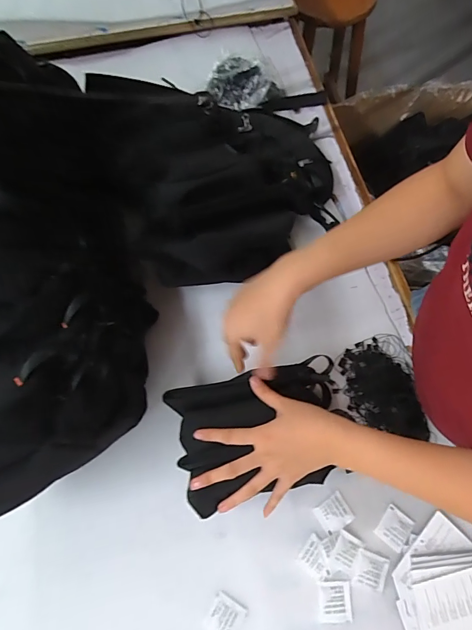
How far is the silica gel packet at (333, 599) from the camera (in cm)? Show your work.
Endpoints: (335, 580), (335, 624)
Actual span ≈ 5.4 cm
Span in pixels = 624 - 580 = 44 px
Focal length ≈ 380 px
Depth = focal length * actual span / span in pixels = 380 * 5.4 / 44 = 46.6 cm
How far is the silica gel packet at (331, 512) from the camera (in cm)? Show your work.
Endpoints: (325, 498), (344, 528)
Actual span ≈ 4.7 cm
Span in pixels = sqrt((344 - 325)^2 + (528 - 498)^2) = 36 px
Depth = focal length * actual span / span in pixels = 380 * 4.7 / 36 = 49.6 cm
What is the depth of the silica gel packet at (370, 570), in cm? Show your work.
Endpoints: (353, 562), (387, 576)
Actual span ≈ 4.5 cm
Span in pixels = sqrt((387 - 353)^2 + (576 - 562)^2) = 37 px
Depth = focal length * actual span / span in pixels = 380 * 4.5 / 37 = 46.2 cm
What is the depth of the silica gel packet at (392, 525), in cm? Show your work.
Endpoints: (381, 518), (409, 543)
Actual span ≈ 5.0 cm
Span in pixels = sqrt((409 - 381)^2 + (543 - 518)^2) = 38 px
Depth = focal length * actual span / span in pixels = 380 * 5.0 / 38 = 50.0 cm
